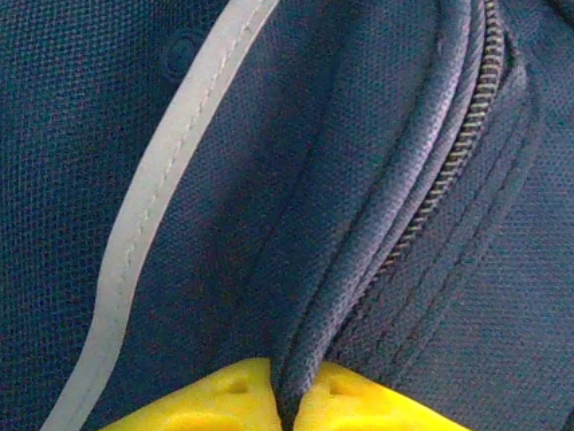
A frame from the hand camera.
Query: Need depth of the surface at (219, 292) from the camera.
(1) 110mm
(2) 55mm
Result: 1
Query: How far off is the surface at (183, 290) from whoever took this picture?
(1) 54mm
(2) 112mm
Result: 2
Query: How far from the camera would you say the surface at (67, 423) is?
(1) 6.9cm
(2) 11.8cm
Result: 2
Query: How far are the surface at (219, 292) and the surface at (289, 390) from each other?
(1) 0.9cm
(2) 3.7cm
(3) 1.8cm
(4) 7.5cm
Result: 2
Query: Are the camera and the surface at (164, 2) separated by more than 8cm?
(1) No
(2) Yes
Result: 2
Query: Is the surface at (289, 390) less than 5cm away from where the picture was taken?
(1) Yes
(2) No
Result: 2
